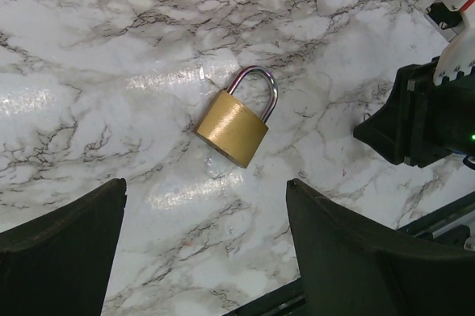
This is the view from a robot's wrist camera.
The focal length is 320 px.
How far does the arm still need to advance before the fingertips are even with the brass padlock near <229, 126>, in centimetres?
12.9cm.

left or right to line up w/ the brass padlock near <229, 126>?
Right.

